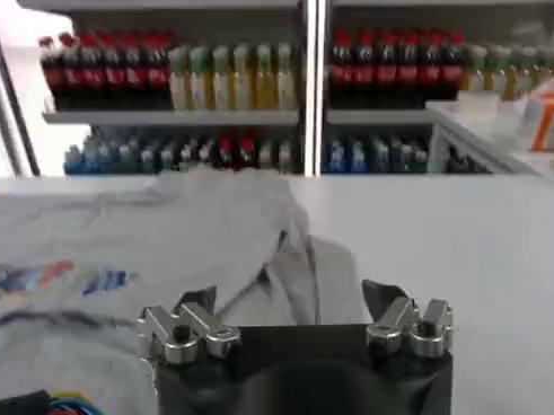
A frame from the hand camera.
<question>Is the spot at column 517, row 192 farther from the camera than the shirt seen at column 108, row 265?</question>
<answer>yes</answer>
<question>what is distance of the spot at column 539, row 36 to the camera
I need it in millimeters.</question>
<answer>Somewhere near 1419 mm.</answer>
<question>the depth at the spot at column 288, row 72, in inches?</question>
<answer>It's 48.2 in away.</answer>
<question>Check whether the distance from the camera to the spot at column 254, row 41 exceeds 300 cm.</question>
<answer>no</answer>
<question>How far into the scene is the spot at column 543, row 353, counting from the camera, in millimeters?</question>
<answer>Around 259 mm.</answer>
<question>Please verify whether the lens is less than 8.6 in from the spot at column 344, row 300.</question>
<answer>no</answer>
